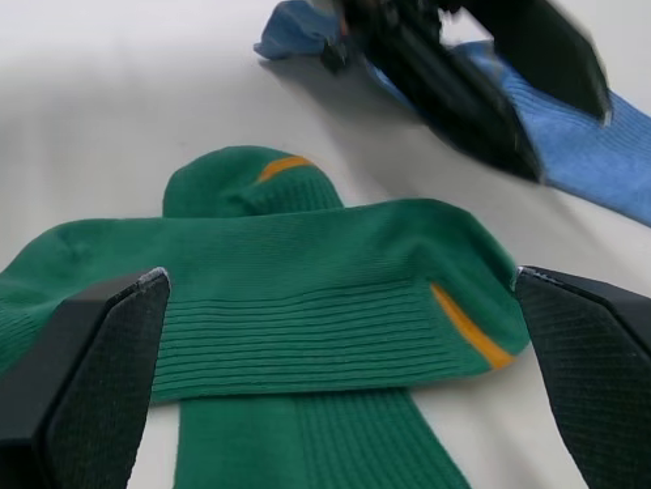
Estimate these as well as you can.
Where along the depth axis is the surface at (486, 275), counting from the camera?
around 20.7 centimeters
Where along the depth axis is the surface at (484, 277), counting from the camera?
around 20.6 centimeters
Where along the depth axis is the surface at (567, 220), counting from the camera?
around 23.5 centimeters
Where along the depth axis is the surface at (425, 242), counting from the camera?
around 20.8 centimeters
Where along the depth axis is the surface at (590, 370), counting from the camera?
around 8.1 centimeters
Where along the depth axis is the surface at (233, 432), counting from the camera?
around 16.0 centimeters
